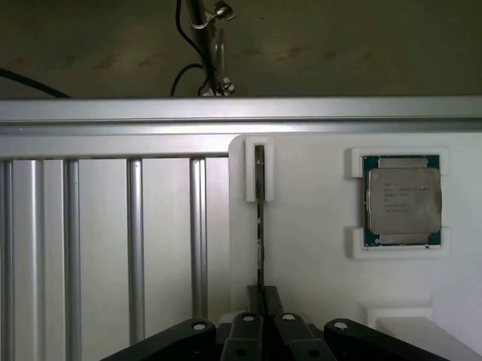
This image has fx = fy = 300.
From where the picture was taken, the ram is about 17.6 centimeters away.
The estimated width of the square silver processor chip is 4.2 centimeters.
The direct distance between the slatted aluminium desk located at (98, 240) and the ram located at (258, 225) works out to 10.1 centimeters.
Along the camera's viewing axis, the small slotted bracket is 15.7 centimeters out.
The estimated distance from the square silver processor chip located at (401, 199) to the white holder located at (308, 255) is 6.2 centimeters.
